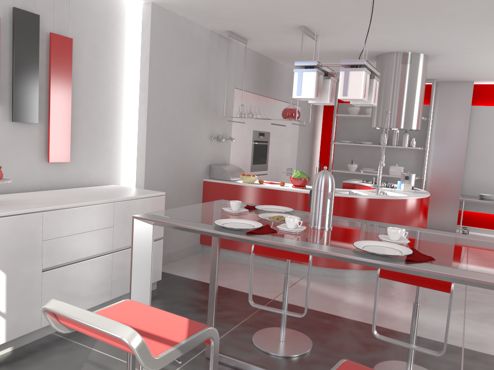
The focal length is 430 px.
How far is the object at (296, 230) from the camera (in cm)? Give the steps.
Edges: (276, 226), (304, 229)
True size ≈ 12.5 cm
Size in pixels = sqrt((304 - 276)^2 + (229 - 226)^2) = 28 px
Distance from the camera = focal length * true size / size in pixels = 430 * 12.5 / 28 = 192.0 cm
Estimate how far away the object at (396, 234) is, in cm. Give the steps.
Edges: (387, 231), (408, 233)
True size ≈ 8.9 cm
Size in pixels = sqrt((408 - 387)^2 + (233 - 231)^2) = 21 px
Distance from the camera = focal length * true size / size in pixels = 430 * 8.9 / 21 = 182.2 cm
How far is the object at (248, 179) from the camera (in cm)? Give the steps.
Edges: (240, 178), (257, 178)
True size ≈ 19.7 cm
Size in pixels = 257 - 240 = 17 px
Distance from the camera = focal length * true size / size in pixels = 430 * 19.7 / 17 = 498.3 cm
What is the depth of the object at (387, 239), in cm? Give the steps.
Edges: (379, 237), (409, 241)
True size ≈ 12.7 cm
Size in pixels = sqrt((409 - 379)^2 + (241 - 237)^2) = 30 px
Distance from the camera = focal length * true size / size in pixels = 430 * 12.7 / 30 = 182.0 cm
